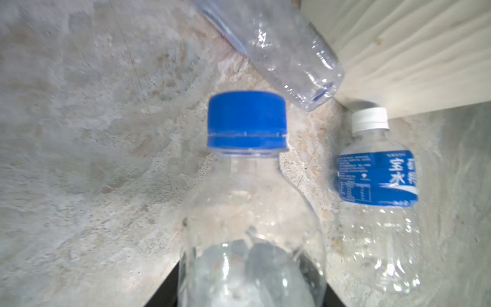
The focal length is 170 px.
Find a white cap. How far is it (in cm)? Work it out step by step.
Pixel: (367, 118)
Endpoints: (368, 108), (370, 129)
Apparent size = sqrt((370 - 368)^2 + (129 - 108)^2) = 21 px
Physical size ≈ 2.0 cm
Distance from the camera = focal length * physical size / apparent size = 170 * 2.0 / 21 = 16.2 cm
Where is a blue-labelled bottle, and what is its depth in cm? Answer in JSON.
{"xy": [376, 163], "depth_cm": 15.6}
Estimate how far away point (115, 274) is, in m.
0.151
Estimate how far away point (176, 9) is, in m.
0.171
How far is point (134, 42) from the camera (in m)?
0.161
